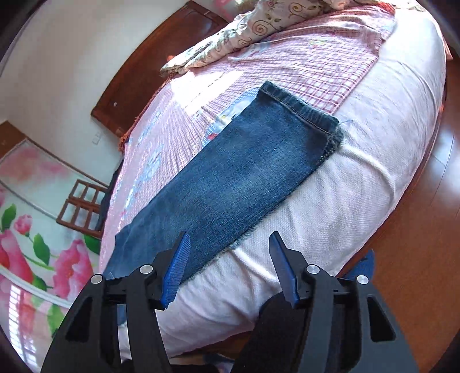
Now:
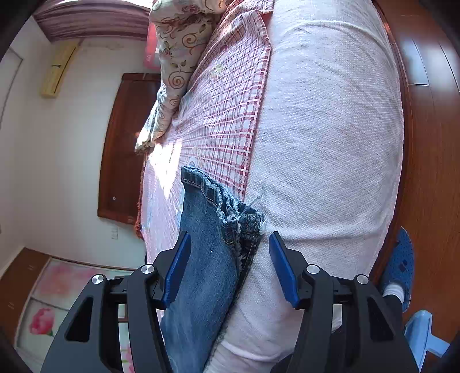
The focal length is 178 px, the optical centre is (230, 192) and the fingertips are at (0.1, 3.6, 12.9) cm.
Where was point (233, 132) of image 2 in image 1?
[330, 82]
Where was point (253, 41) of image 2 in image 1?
[363, 46]
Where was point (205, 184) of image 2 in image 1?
[294, 99]
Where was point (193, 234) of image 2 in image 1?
[247, 135]
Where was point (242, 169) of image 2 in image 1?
[336, 104]
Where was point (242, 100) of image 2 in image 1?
[346, 70]
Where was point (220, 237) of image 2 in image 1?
[294, 139]
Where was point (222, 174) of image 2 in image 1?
[307, 101]
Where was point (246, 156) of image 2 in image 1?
[342, 99]
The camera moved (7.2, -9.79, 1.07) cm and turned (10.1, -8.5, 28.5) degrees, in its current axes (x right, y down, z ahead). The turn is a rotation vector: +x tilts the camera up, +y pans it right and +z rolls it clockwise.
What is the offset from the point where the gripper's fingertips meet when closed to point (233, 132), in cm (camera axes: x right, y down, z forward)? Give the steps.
In image 1: (330, 82)
Lens distortion: too large to triangulate
Depth ≈ 16.5 cm
Right of the camera ≈ 0.3 cm
Down from the camera ≈ -5.8 cm
From the fingertips = (right, down, depth) - fingertips = (0.3, -5.8, 16.5) - (0.1, 3.6, 12.9) = (0.2, -9.4, 3.6) cm
Would closing now pinch that exact spot? no
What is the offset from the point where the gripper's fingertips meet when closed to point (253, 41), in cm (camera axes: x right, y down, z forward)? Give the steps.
In image 1: (363, 46)
Lens distortion: too large to triangulate
Depth ≈ 14.6 cm
Right of the camera ≈ 2.6 cm
Down from the camera ≈ -17.2 cm
From the fingertips = (right, down, depth) - fingertips = (2.6, -17.2, 14.6) - (0.1, 3.6, 12.9) = (2.5, -20.8, 1.7) cm
Would closing now pinch that exact spot? no
